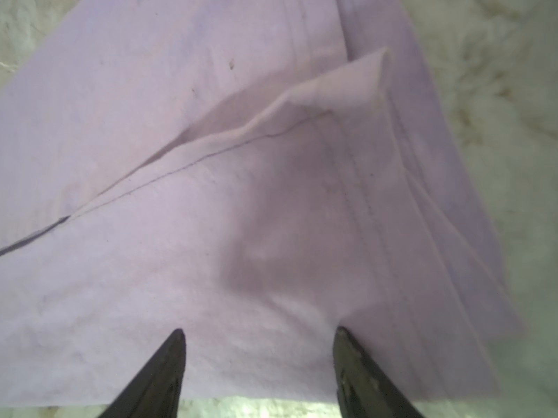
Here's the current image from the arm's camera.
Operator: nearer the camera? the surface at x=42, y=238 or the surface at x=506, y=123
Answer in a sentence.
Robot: The surface at x=506, y=123 is the nearer one.
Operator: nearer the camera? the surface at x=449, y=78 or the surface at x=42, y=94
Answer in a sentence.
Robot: The surface at x=449, y=78 is the nearer one.
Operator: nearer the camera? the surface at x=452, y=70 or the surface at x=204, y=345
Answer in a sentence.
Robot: The surface at x=452, y=70 is the nearer one.
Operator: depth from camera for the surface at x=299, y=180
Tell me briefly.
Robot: About 0.104 meters.
